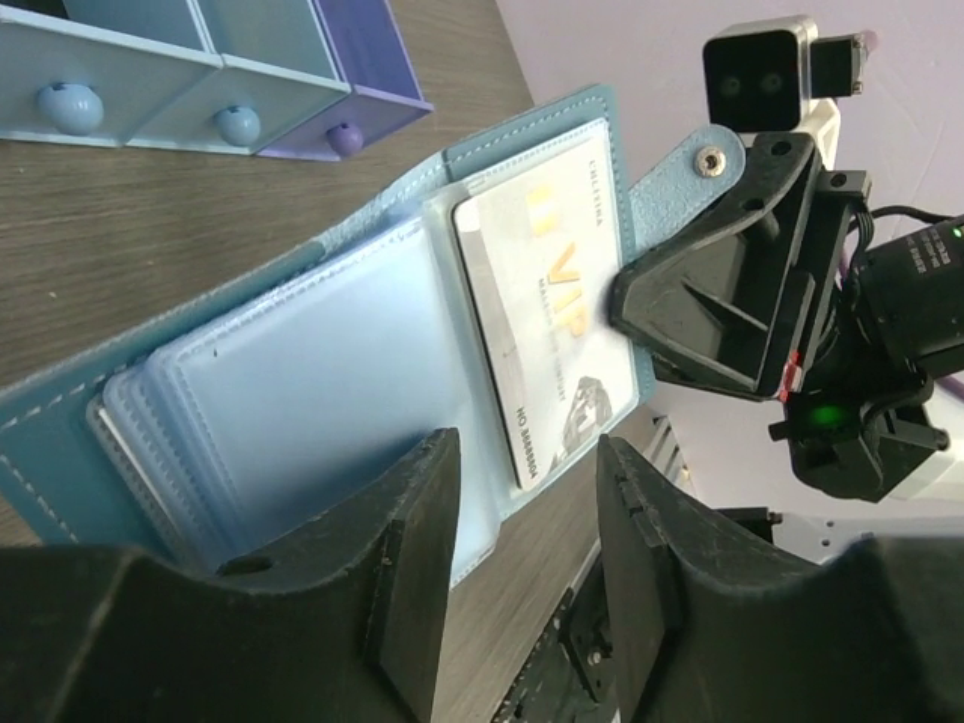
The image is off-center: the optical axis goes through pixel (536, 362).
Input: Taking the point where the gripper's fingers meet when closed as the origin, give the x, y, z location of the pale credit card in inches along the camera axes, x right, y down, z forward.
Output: (0.1, -2.0, 0.3)
